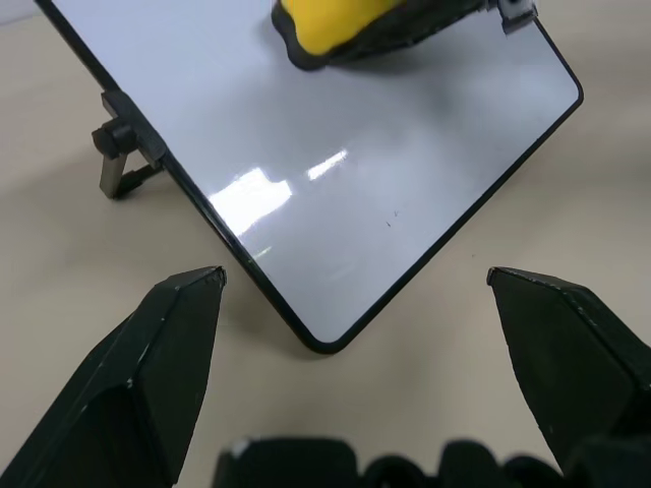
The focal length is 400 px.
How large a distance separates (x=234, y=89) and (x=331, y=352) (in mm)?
118

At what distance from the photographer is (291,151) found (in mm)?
175

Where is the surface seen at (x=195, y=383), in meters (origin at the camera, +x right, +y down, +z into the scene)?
(-0.026, 0.027, 0.081)

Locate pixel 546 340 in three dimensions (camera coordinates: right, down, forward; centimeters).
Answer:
(4.4, 1.8, 7.8)

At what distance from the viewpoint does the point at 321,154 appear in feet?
0.59

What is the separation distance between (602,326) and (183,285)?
0.08 m

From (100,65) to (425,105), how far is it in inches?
5.99

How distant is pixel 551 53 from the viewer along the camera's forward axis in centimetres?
27.5

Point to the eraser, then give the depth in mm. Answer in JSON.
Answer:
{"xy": [326, 26], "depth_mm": 174}

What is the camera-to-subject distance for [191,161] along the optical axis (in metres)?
0.16

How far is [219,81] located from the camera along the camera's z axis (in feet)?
0.55

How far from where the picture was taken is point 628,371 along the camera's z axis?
0.06m

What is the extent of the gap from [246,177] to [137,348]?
0.366ft

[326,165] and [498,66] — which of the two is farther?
[498,66]

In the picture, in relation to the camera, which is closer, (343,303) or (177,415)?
(177,415)

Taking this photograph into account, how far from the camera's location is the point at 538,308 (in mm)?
82

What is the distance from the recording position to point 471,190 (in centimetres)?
21.6

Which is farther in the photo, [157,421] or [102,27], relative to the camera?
[102,27]
